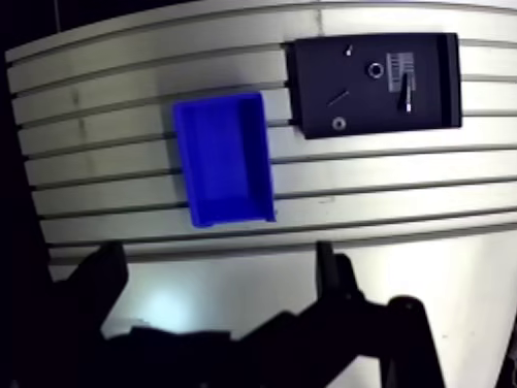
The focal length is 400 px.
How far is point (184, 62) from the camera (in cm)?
47.5
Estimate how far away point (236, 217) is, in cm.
50.7
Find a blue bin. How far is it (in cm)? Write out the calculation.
Location: (222, 122)
Endpoints: (217, 98), (232, 220)
Span in the image = √((232 − 217)² + (220 − 98)²) = 123 px
Physical span ≈ 16.0 cm
Depth = focal length × physical span / span in the image = 400 × 16.0 / 123 = 52.0 cm
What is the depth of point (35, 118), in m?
0.491
